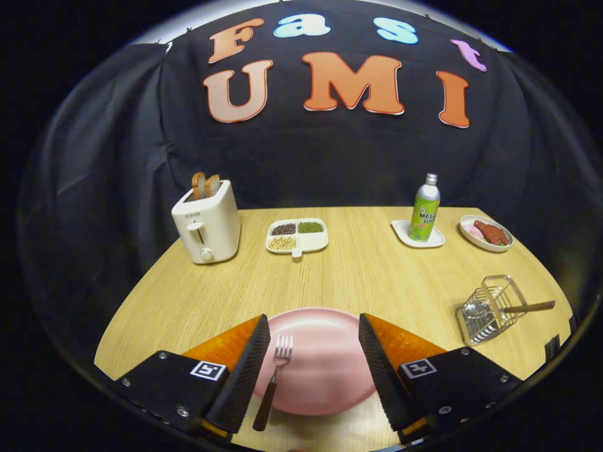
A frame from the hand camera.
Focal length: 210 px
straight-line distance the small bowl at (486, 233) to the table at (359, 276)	44 cm.
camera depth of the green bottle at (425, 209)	44 cm.
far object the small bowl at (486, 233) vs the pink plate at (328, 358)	The small bowl.
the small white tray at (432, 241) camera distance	48 cm.
